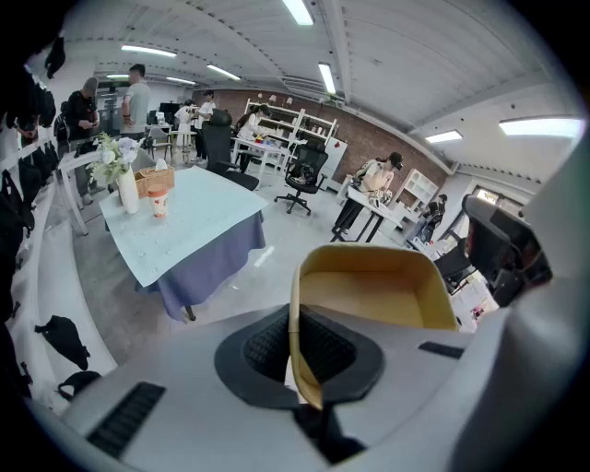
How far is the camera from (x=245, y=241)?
2.810ft

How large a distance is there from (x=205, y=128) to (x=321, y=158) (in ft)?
5.764

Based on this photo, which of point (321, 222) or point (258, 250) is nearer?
point (258, 250)

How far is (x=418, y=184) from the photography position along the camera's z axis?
3.242 m

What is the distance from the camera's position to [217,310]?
863 millimetres

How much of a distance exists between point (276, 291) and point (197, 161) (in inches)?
144.32

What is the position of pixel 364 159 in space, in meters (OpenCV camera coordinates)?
(2.131, -2.314, 3.668)

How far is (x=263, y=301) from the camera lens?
105.2 cm

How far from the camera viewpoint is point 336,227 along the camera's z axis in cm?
223.7

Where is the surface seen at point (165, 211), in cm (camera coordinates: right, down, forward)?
(-53.9, -10.2, 45.5)

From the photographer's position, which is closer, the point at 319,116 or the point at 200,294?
the point at 200,294

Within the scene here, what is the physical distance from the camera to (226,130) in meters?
1.308

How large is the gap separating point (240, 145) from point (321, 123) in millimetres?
2504

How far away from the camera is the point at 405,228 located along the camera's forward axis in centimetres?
372.0

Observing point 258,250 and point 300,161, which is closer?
point 258,250

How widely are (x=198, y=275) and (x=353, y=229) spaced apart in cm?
272.2

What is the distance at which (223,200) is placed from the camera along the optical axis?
26.49 inches

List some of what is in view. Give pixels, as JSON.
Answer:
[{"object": "container", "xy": [373, 300]}]
